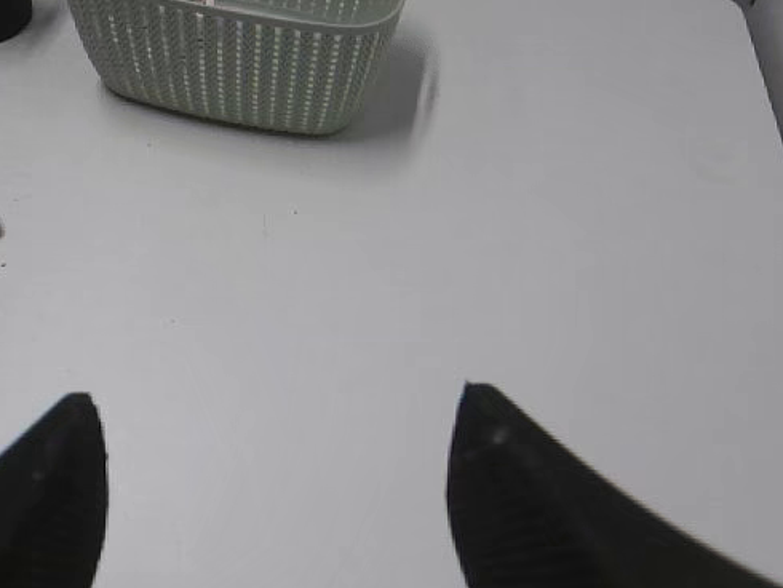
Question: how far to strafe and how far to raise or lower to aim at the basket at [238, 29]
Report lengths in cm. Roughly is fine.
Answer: I'd say 2 cm to the left and 2 cm up.

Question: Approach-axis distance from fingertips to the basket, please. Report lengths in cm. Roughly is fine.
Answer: Close to 36 cm.

